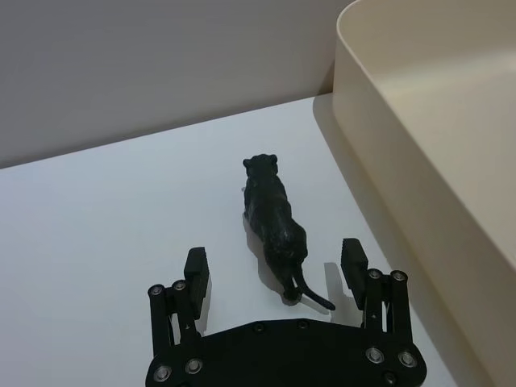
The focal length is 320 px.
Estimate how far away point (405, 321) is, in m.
0.142
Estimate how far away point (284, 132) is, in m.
0.255
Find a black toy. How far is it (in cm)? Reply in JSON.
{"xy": [270, 213], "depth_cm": 17.3}
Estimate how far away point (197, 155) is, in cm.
24.4
